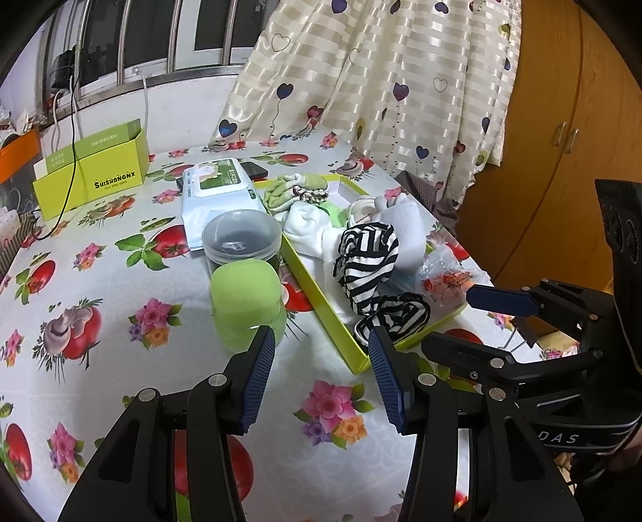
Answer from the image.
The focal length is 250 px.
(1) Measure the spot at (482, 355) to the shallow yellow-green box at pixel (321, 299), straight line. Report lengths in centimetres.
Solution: approx. 13.2 cm
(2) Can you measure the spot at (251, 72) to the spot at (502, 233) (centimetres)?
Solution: approx. 101.3 cm
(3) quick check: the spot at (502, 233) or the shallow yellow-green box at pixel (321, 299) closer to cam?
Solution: the shallow yellow-green box at pixel (321, 299)
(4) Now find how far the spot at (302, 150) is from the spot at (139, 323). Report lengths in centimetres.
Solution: approx. 52.8 cm
